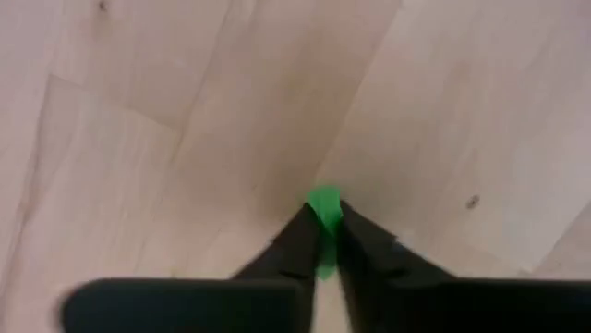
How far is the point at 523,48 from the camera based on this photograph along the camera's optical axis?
9.2 cm

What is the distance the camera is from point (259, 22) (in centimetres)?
9.1

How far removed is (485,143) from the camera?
3.96 inches

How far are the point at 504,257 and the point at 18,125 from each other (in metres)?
0.181

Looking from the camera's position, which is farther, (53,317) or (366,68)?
(53,317)

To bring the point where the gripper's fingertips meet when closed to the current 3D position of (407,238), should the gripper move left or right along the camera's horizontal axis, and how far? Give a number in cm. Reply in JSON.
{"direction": "right", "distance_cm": 3.1}

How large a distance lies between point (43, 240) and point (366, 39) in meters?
0.138

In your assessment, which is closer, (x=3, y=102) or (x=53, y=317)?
(x=3, y=102)

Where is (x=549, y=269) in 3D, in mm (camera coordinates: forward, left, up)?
(113, -97, -38)

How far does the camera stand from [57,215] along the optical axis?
0.110 metres

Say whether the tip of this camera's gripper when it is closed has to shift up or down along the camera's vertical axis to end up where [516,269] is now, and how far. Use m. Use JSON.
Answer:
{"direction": "down", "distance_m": 0.019}

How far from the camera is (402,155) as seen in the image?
0.335 ft

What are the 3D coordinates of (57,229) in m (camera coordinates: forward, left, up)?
(0.112, 0.091, -0.023)

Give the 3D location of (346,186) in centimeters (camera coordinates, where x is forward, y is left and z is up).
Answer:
(10.5, -1.7, -0.6)

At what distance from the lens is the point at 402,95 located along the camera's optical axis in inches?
3.81

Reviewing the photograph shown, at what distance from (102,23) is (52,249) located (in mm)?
86

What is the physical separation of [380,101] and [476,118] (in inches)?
1.29

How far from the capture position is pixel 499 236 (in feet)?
0.361

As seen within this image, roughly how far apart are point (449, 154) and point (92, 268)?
5.52 inches

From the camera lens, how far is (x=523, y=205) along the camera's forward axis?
0.107 m

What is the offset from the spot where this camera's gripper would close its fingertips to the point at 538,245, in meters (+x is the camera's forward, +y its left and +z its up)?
(0.001, -0.080, -0.009)

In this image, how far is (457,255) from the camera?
0.112 m

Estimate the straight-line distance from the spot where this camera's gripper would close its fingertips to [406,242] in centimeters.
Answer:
3.2

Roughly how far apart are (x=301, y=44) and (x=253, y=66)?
1.6cm
